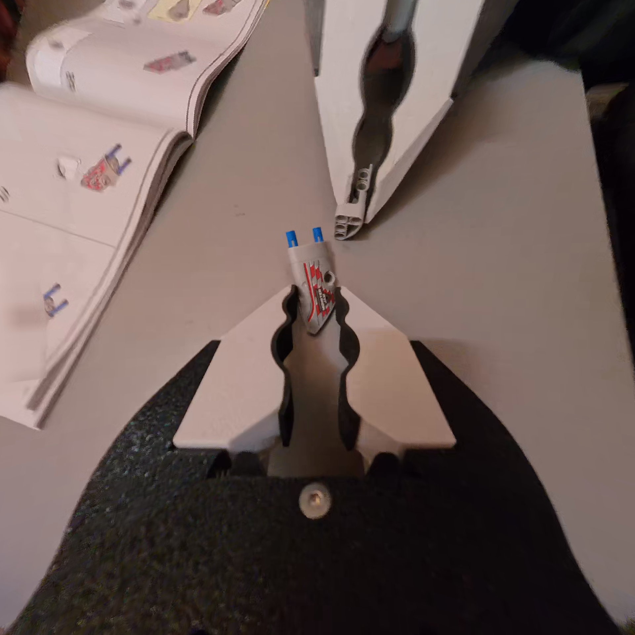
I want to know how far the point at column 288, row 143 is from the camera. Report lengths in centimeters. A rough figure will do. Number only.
18
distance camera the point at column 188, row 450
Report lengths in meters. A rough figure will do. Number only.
0.06
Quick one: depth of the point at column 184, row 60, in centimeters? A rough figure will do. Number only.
19
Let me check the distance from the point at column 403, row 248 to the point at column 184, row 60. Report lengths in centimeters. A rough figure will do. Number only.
20
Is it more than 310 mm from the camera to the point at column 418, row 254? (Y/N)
N
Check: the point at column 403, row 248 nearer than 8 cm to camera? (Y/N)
N
